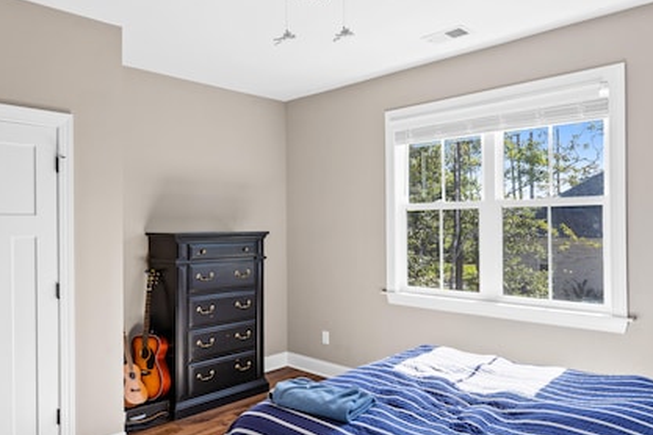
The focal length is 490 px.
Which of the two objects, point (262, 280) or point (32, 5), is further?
point (262, 280)

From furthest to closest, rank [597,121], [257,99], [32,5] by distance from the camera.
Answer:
[257,99] → [597,121] → [32,5]

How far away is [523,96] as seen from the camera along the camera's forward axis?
11.3ft

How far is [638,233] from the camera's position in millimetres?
3008

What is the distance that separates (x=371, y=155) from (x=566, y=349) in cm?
204

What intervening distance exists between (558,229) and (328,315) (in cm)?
209

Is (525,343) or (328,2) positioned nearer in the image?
(328,2)

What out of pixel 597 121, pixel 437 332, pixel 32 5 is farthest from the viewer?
pixel 437 332

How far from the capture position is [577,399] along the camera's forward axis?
211cm

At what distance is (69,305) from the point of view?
275cm

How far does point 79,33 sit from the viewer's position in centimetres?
286

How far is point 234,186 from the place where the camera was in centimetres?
450

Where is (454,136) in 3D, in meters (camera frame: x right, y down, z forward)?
(0.95, -0.60, 3.82)

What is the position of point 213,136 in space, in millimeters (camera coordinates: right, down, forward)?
(-1014, -718, 4347)

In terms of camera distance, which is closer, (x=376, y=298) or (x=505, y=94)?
(x=505, y=94)

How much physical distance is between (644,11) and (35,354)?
394 centimetres

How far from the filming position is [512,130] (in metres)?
3.60

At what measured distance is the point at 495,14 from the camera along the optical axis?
3.05 meters

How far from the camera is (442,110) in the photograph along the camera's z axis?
12.6 feet

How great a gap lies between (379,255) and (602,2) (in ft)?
7.45

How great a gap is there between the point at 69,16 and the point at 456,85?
266 cm

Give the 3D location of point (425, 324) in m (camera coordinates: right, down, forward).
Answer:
(0.76, 0.84, 3.94)

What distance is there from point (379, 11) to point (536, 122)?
1.30 m
